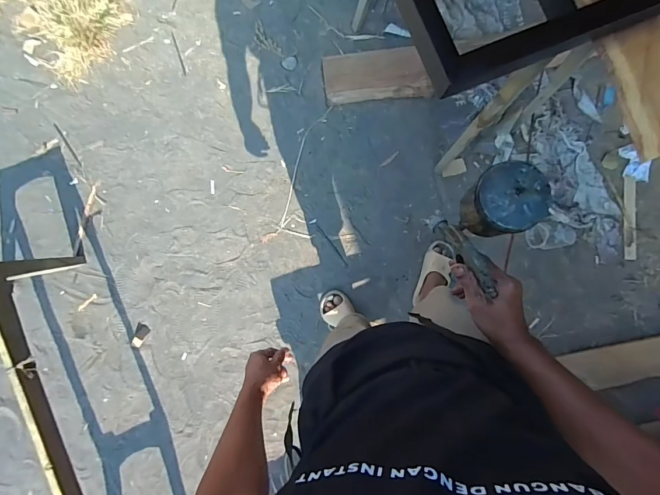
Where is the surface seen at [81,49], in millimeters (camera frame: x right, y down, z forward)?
(-894, -713, 1367)

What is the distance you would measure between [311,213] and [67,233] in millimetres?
884

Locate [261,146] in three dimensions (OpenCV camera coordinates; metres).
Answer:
(-0.259, -0.378, 1.428)

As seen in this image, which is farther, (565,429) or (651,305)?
(651,305)

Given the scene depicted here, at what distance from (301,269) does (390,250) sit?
340 mm

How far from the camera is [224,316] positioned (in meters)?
1.389

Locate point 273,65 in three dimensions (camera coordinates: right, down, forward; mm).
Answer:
(-214, -687, 1435)

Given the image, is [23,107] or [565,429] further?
[23,107]

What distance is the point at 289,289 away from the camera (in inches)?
55.42

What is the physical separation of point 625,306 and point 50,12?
2.368m

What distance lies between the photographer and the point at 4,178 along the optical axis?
4.481 feet

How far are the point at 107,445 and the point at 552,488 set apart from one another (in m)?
1.515

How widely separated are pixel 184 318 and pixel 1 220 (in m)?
0.736

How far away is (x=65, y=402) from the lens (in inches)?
53.00

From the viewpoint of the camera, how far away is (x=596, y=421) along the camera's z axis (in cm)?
41.6

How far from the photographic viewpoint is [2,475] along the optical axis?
1287 millimetres

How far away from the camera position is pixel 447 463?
27.1 centimetres

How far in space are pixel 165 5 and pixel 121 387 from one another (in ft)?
4.633

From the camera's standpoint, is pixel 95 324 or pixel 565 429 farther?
pixel 95 324

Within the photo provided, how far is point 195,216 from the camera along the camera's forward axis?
1.395 m

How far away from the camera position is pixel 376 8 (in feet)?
4.668
